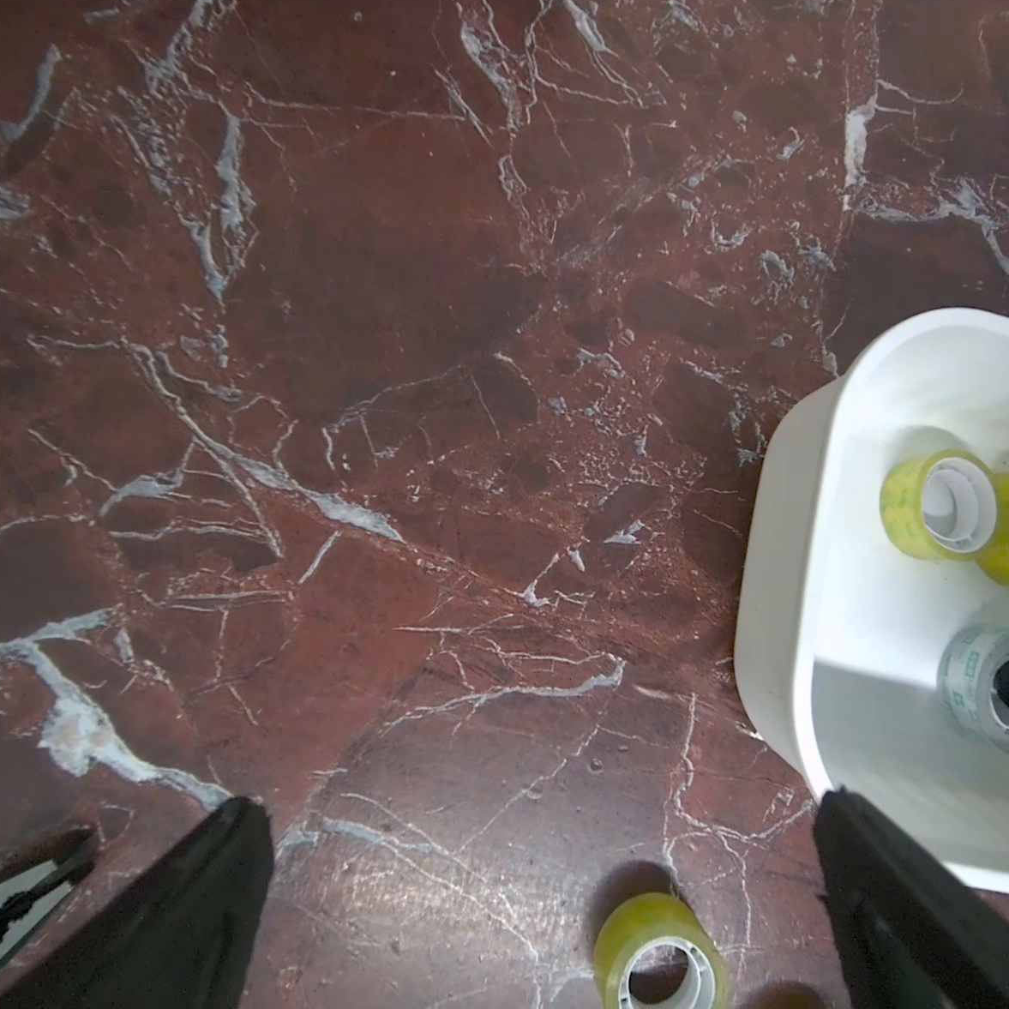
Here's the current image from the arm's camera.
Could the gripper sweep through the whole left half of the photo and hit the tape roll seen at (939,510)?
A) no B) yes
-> A) no
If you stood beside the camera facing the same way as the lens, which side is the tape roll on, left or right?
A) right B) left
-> A) right
